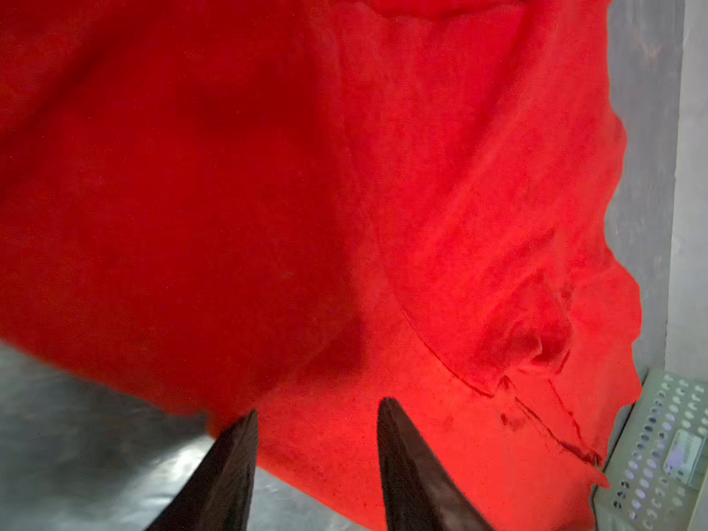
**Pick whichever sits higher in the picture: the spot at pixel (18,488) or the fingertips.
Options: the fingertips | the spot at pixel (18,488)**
the fingertips

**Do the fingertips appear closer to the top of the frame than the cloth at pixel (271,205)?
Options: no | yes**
no

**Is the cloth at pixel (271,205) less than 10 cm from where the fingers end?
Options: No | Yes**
Yes

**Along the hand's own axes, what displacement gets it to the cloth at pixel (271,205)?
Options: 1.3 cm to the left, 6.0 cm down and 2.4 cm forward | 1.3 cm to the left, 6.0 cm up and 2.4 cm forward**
1.3 cm to the left, 6.0 cm up and 2.4 cm forward

